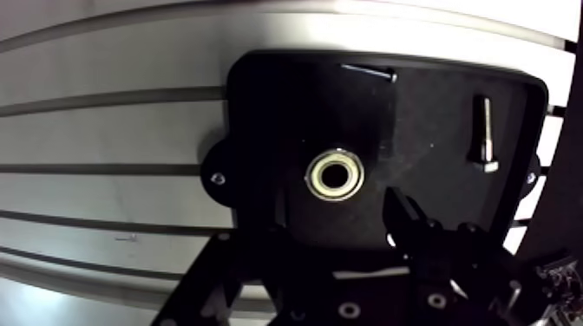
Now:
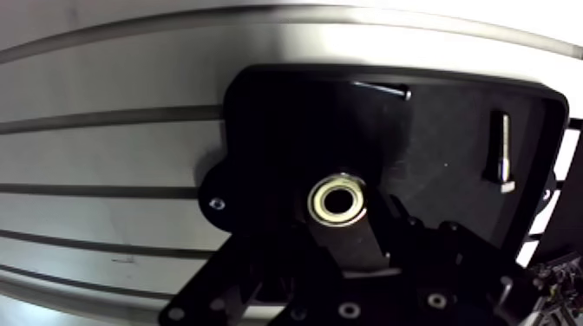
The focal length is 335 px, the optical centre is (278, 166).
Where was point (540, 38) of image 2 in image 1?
[520, 29]
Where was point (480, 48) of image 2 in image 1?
[462, 37]
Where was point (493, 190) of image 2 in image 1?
[477, 170]
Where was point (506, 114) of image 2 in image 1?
[487, 98]
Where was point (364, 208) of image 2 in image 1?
[359, 184]
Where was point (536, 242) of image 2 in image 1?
[524, 228]
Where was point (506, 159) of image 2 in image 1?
[489, 140]
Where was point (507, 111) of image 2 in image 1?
[488, 95]
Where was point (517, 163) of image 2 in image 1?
[500, 145]
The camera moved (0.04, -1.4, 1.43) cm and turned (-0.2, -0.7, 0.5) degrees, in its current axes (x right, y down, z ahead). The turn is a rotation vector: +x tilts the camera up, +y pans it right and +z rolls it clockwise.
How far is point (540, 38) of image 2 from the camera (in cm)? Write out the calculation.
In image 1: (520, 29)
Lens distortion: too large to triangulate
Depth by eye ≈ 14.4 cm
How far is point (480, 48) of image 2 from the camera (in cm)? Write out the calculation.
In image 1: (462, 37)
Lens distortion: too large to triangulate
Depth by eye ≈ 14.8 cm
